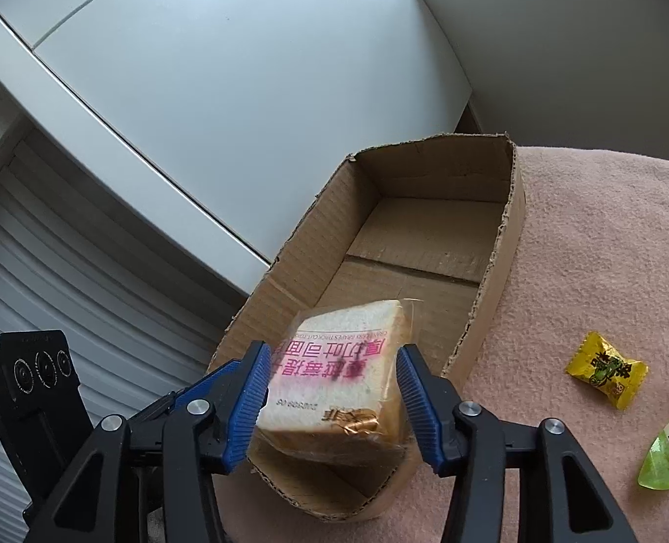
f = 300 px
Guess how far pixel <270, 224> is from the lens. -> Its depth is about 0.309m.
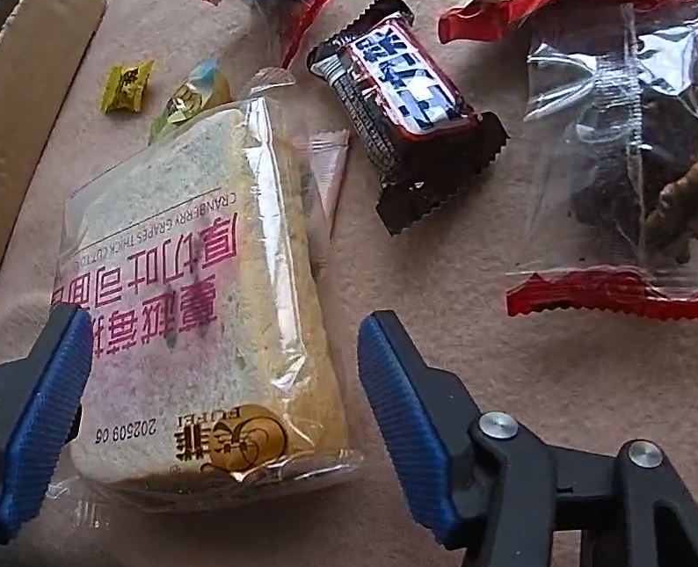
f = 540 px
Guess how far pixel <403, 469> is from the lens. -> Its depth is about 0.094m.
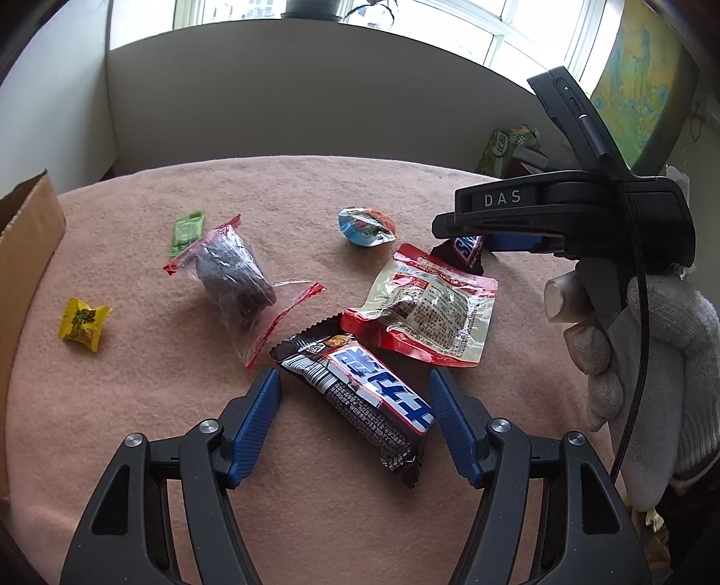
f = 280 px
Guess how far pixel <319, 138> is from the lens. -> Its depth is about 0.629m.
